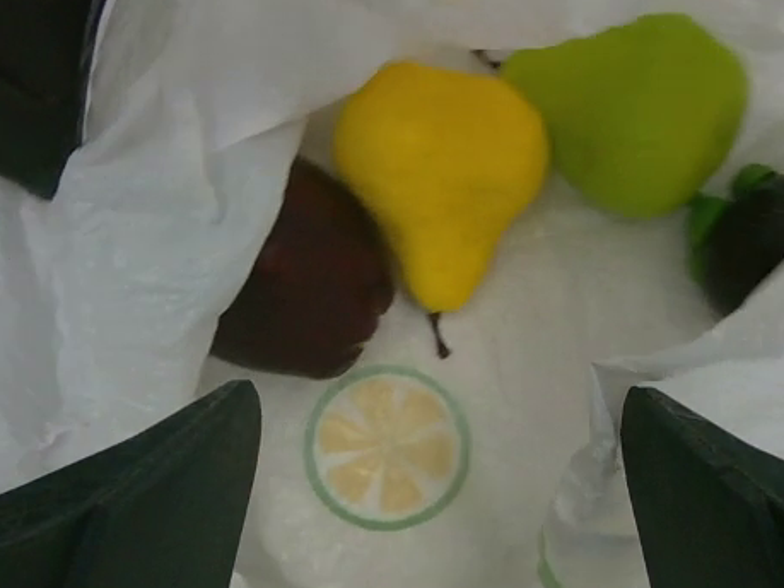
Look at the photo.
From which side of the photo should a sideways-moving cover start so that the green pear at <632, 108> stays visible longer than the yellow pear at <443, 168>, left or right?
(A) right
(B) left
Answer: (B)
Would a small leftward step of the gripper, as seen by the wrist camera, shrink its side-to-side gap to the green pear at <632, 108>?
(A) yes
(B) no
Answer: (B)
Split the photo with one vertical cut so the yellow pear at <443, 168> and the dark purple fruit at <769, 226> land in different parts: is the yellow pear at <443, 168> in the left or right part?
(A) right
(B) left
Answer: (B)
